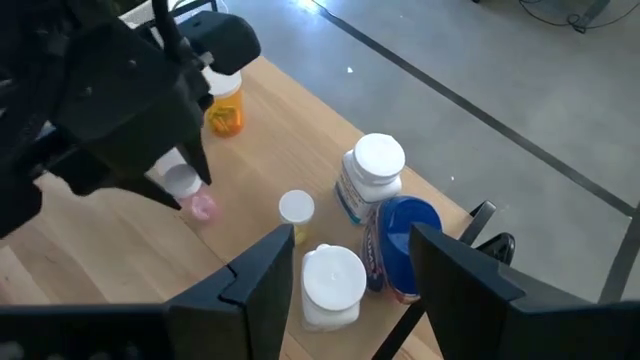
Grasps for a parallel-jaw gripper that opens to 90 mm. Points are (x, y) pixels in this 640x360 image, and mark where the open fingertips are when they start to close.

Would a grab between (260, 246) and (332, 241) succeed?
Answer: No

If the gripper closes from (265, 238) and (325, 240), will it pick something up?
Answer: No

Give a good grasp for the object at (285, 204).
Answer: [[268, 220], [324, 221]]

